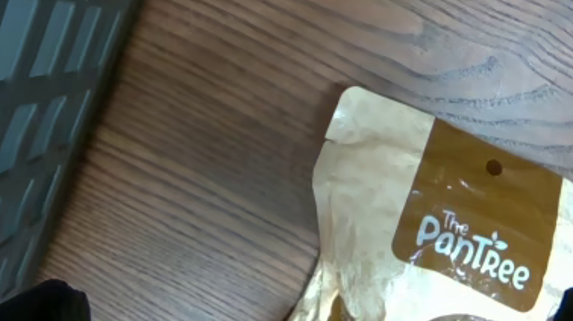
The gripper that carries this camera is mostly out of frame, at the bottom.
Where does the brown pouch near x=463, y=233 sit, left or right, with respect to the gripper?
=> Right.
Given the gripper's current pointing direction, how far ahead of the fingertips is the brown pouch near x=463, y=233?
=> 9.9 cm.
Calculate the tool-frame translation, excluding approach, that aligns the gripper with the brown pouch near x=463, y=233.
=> 6.4 cm right and 5.8 cm down.
